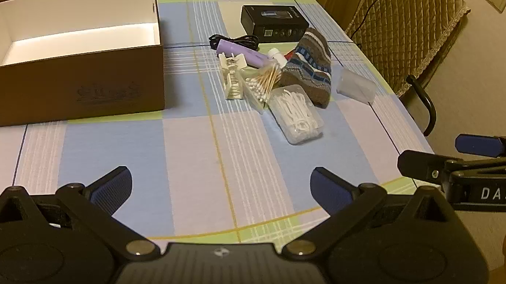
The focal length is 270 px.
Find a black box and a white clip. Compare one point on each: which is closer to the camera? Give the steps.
Black box: pixel (274, 24), depth ≈ 52.4 cm
White clip: pixel (233, 77), depth ≈ 42.3 cm
Comparison: 42.3 < 52.4
Closer to the camera: white clip
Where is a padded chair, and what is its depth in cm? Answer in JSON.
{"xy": [408, 24], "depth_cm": 79.0}
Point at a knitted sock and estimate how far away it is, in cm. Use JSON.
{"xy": [309, 70], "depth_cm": 45.8}
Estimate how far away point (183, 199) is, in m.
0.311
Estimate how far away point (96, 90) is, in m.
0.340
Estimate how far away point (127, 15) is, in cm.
52.1
